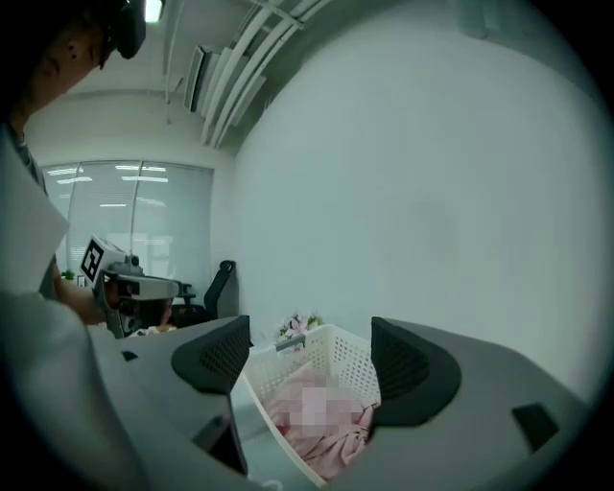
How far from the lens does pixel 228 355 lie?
0.059m

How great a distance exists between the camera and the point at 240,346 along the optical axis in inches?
2.77
